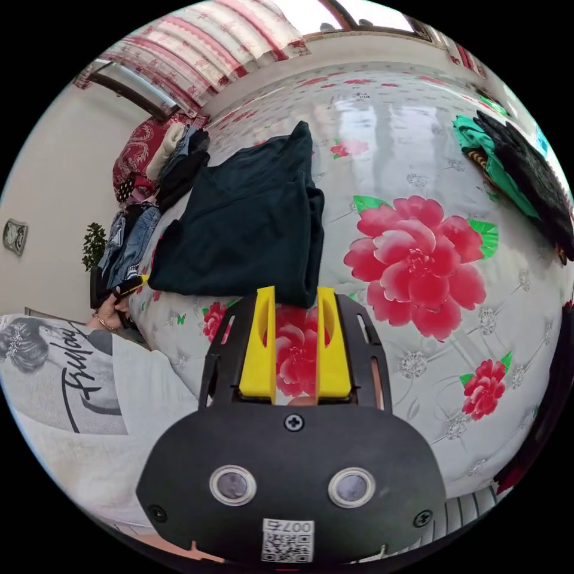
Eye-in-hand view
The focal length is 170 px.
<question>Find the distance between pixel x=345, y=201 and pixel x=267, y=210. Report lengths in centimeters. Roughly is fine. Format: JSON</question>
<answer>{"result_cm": 14}</answer>
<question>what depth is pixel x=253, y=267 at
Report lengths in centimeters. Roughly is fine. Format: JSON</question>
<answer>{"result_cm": 27}</answer>
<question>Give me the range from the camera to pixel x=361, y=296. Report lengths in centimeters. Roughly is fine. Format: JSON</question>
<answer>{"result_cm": 20}</answer>
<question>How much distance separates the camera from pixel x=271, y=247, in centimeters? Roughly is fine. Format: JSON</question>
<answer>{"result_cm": 27}</answer>
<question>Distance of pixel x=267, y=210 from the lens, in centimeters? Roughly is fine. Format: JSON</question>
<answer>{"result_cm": 30}</answer>
